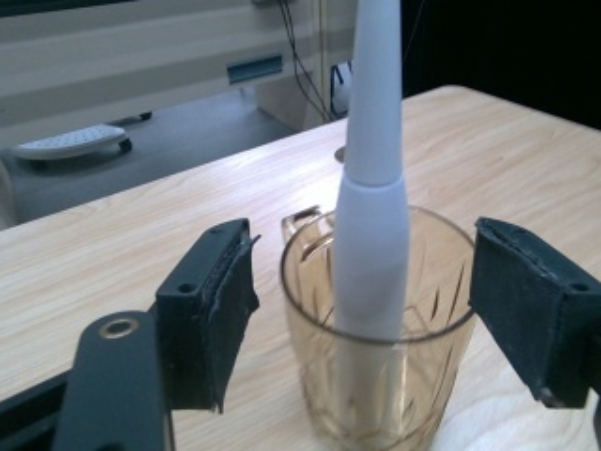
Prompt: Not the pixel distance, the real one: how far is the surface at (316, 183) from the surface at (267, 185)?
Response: 0.047 metres

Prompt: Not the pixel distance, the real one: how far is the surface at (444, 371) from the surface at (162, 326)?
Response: 0.110 metres

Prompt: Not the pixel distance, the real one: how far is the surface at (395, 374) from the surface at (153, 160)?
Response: 1.646 metres

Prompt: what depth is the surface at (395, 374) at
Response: 0.136 metres

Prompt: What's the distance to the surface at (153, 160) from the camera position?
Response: 1.634 metres

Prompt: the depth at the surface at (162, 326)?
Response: 0.071 metres

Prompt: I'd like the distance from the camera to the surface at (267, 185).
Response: 0.393 metres

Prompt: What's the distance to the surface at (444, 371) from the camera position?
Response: 0.143 metres

